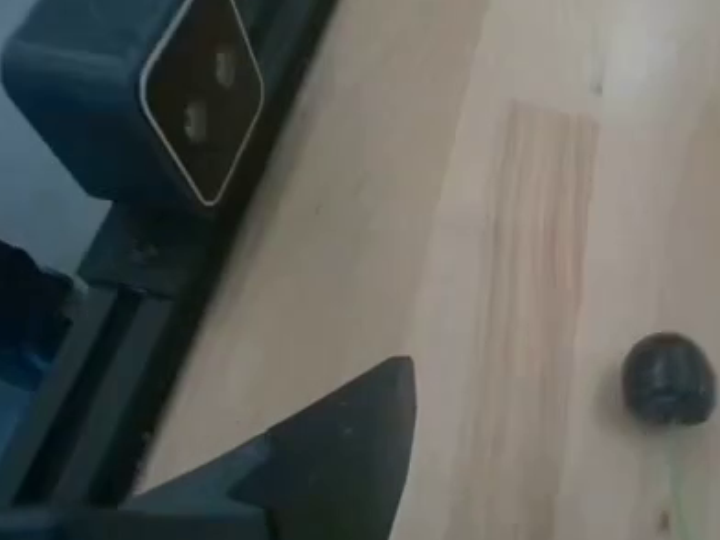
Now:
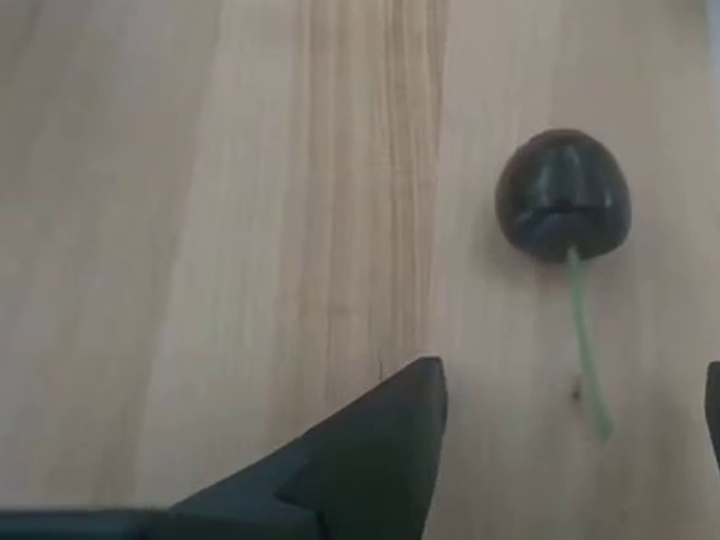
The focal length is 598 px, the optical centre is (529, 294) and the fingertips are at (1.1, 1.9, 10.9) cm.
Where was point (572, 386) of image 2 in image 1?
[661, 517]
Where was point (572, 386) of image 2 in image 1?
[661, 517]
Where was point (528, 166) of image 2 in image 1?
[646, 356]
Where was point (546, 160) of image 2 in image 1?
[659, 355]
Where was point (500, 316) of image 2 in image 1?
[612, 459]
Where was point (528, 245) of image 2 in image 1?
[641, 411]
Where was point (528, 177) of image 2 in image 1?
[646, 364]
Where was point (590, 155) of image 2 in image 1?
[690, 354]
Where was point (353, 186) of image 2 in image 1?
[515, 349]
